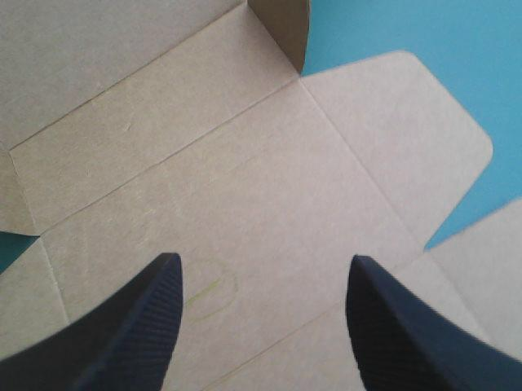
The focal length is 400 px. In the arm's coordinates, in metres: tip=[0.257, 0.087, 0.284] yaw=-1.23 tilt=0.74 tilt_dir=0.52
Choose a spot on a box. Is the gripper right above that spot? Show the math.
Box: pixel (245, 163)
Going straight down, the gripper lands at: (302, 312)
Error right in the image ~ -0.047 m
Error up in the image ~ 0.125 m
Image right, in the arm's axes = (cos(yaw), sin(yaw)) = (cos(-1.23), sin(-1.23)) = (0.334, -0.942)
Image up, in the arm's axes = (-sin(yaw), cos(yaw)) = (0.942, 0.334)
Move = error right * image right + error up * image up = -0.047 * (0.334, -0.942) + 0.125 * (0.942, 0.334) = (0.102, 0.086) m
Target = tip + move = (0.257, 0.087) + (0.102, 0.086) = (0.359, 0.173) m
Length of the move = sqrt(0.102**2 + 0.086**2) = 0.133 m
Lined up (within 0.02 m)? 0.133 >= 0.02, so no
